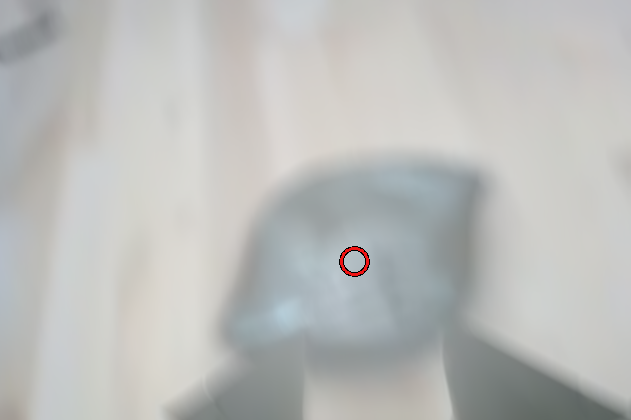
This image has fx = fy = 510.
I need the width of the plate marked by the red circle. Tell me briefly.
Approximately 3.3 in.
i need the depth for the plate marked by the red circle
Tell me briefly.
Looks like 7.0 in.
